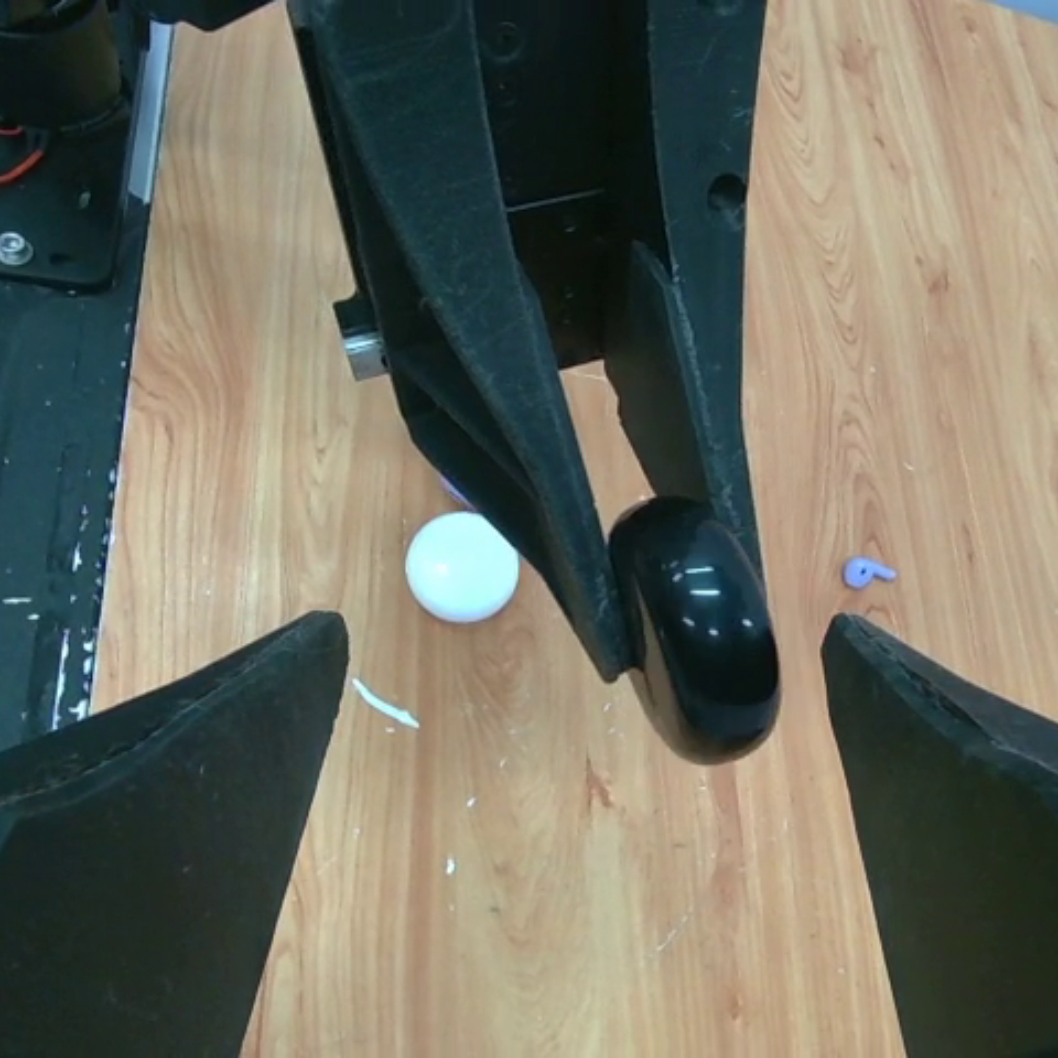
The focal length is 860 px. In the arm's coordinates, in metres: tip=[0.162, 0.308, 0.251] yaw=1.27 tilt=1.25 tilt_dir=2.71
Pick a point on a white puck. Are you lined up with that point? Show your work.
White puck: pixel (461, 567)
Spot straight below the gripper: (395, 759)
Offset right in the image ≈ 0.018 m
Offset up in the image ≈ 0.080 m
Image right, in the arm's axes = (cos(yaw), sin(yaw)) = (cos(1.27), sin(1.27)) = (0.296, 0.955)
Image up, in the arm's axes = (-sin(yaw), cos(yaw)) = (-0.955, 0.296)
Move = offset right · image right + offset up · image up = 0.018 · (0.296, 0.955) + 0.080 · (-0.955, 0.296) = (-0.071, 0.041) m
Target = tip + move = (0.162, 0.308) + (-0.071, 0.041) = (0.091, 0.349) m
Length of the move = √((-0.071)² + 0.041²) = 0.082 m
Lined up (within 0.02 m)? 0.082 ≥ 0.02, so no
